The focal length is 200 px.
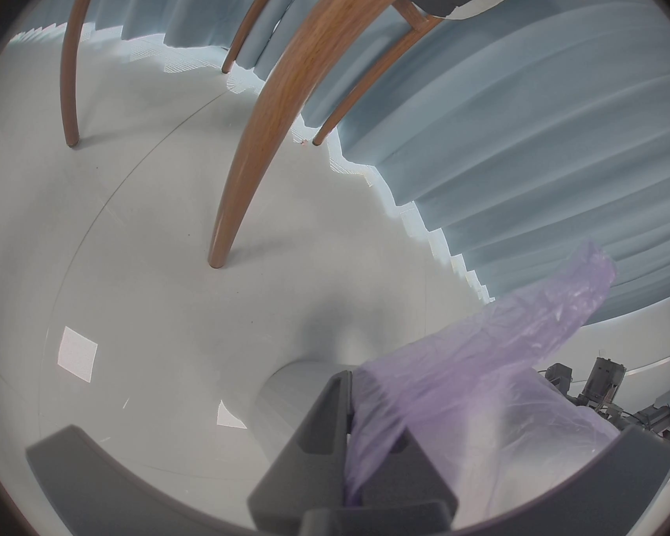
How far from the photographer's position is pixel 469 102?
35.9 centimetres

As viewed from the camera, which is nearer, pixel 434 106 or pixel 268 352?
pixel 268 352

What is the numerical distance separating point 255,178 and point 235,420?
32.7cm

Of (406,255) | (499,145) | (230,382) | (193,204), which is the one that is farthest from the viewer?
(406,255)

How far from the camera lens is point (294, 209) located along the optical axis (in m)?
0.421

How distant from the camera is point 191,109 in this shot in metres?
0.319

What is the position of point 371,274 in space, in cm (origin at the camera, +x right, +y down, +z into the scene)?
(9.3, 1.7, 50.9)

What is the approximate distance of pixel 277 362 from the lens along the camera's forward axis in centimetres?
31.4

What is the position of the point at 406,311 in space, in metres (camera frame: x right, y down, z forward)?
(0.203, 0.124, 0.556)

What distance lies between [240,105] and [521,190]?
80.3 cm

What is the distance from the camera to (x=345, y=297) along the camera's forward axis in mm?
437

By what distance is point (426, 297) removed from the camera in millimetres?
642

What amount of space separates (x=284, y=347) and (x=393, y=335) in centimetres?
29.3

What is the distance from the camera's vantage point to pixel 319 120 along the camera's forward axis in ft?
1.509

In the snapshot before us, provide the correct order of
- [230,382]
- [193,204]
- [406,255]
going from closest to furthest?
[230,382] < [193,204] < [406,255]

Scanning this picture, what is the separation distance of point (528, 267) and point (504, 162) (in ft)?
2.175

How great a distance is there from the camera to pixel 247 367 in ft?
0.932

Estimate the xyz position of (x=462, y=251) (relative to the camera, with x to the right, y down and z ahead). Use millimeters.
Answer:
(527, -71, 752)

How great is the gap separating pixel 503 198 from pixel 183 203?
79.1 cm

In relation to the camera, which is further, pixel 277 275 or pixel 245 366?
pixel 277 275

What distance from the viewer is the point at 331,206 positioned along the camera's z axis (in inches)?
19.27

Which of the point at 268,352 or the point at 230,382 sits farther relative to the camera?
the point at 268,352

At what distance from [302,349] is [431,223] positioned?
60.7 cm
